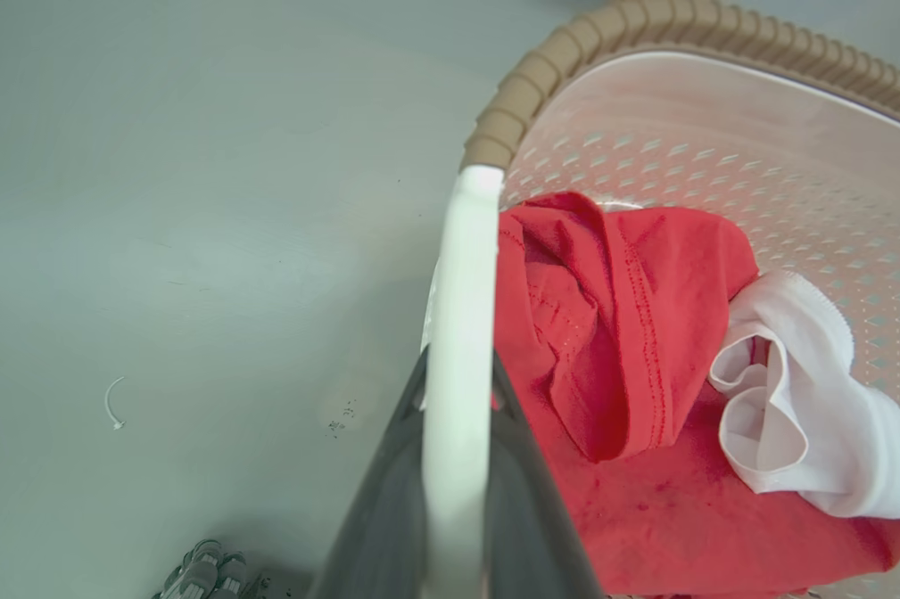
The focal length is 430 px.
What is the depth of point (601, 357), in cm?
17.3
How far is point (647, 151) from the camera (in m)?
0.17
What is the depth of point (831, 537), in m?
0.18
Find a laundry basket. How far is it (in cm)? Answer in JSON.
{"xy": [775, 135], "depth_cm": 16.0}
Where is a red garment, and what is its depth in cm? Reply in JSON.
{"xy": [622, 373], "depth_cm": 16.7}
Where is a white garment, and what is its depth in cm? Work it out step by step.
Location: (809, 427)
Edge pixels: (729, 462), (857, 381)
Apparent size = sqrt((857 - 729)**2 + (462 - 381)**2) = 151 px
Real size ~ 6.0 cm
Distance = focal length * real size / apparent size = 430 * 6.0 / 151 = 17.1 cm
